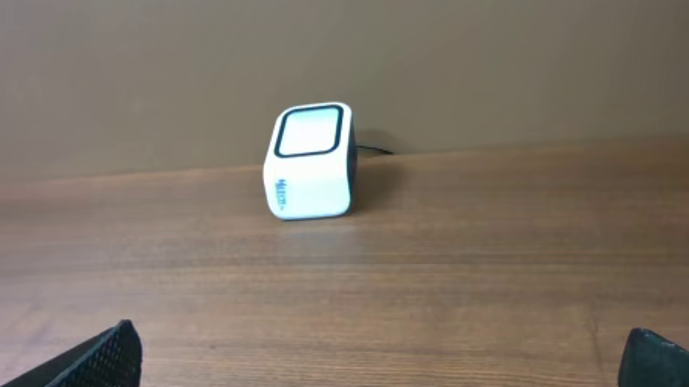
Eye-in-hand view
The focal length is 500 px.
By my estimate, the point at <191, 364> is 0.376 metres from the camera.
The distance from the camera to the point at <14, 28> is 0.671 metres.
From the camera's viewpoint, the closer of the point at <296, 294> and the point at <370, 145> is the point at <296, 294>.
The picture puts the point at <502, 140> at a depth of 0.598 metres.
